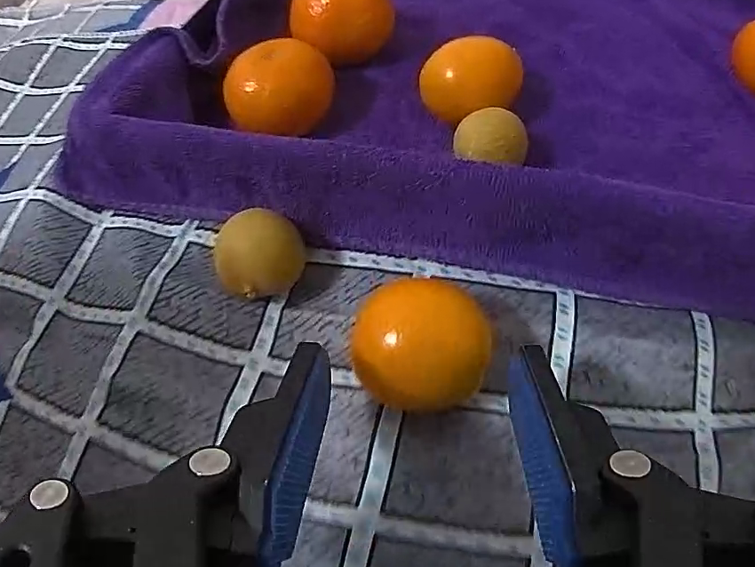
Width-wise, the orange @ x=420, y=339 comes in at 3.4 centimetres.
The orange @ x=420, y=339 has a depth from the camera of 12.3 centimetres.
